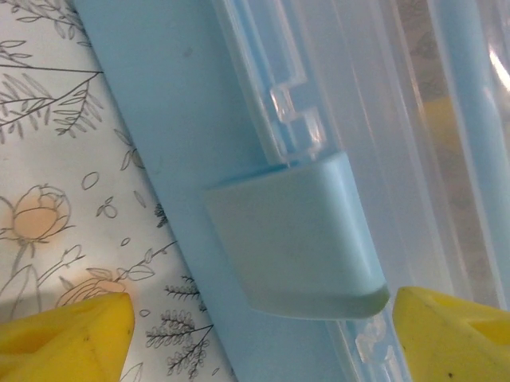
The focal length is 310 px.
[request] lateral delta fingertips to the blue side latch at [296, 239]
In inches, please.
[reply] right by 0.4
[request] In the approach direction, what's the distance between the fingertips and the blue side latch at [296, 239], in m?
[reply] 0.014
